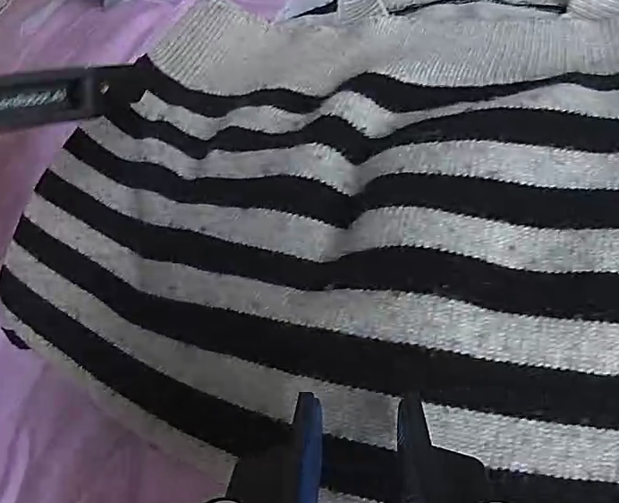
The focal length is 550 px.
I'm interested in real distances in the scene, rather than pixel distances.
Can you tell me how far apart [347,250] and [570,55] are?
12.0cm

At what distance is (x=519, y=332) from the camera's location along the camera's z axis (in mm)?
138

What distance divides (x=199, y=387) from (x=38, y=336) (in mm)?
106

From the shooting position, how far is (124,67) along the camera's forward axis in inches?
8.94

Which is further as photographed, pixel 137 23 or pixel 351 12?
pixel 137 23

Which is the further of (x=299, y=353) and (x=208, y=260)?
(x=208, y=260)

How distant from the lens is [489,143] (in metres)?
0.165

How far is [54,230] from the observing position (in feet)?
0.858

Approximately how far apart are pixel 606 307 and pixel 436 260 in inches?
1.97

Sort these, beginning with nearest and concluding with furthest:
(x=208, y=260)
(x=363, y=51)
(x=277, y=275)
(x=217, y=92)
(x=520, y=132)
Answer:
(x=520, y=132), (x=277, y=275), (x=208, y=260), (x=363, y=51), (x=217, y=92)

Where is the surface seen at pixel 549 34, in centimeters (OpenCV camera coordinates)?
(9.9, -9.2, 20.3)

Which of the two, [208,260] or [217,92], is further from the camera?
[217,92]

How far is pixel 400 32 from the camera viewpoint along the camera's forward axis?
24.1cm

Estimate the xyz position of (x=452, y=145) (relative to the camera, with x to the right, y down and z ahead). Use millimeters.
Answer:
(46, -35, 172)

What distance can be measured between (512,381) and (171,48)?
265 millimetres

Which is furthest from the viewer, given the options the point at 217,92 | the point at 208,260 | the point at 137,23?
the point at 137,23

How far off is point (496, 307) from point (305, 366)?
0.059 meters

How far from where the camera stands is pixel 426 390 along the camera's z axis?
14.2 cm

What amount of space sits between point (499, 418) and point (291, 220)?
0.098 meters

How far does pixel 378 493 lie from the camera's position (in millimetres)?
137

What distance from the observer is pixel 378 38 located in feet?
0.805

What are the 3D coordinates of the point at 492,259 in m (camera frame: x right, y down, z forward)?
(0.051, 0.002, 0.149)

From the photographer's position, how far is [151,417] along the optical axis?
0.612 feet
